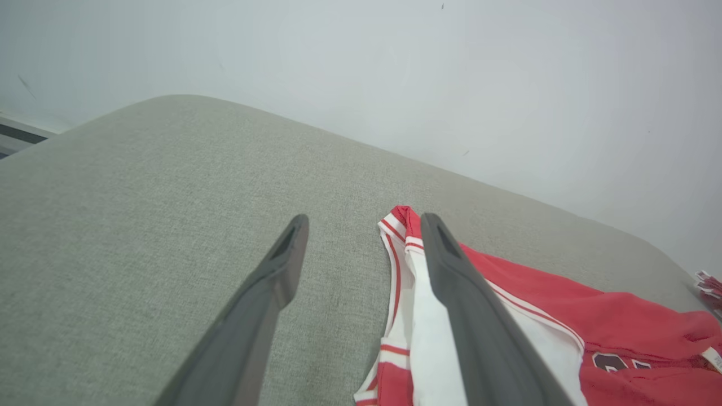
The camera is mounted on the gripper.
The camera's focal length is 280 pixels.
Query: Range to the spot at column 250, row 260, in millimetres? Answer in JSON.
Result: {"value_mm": 209}
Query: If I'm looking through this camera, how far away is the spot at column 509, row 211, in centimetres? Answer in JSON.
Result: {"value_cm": 41.3}
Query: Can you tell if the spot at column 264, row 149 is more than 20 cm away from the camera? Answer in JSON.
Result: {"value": true}
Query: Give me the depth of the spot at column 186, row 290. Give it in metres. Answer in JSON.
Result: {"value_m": 0.180}
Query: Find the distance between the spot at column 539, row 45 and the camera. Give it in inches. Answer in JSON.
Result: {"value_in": 20.5}
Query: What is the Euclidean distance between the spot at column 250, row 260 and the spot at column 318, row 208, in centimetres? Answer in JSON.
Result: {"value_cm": 8.8}
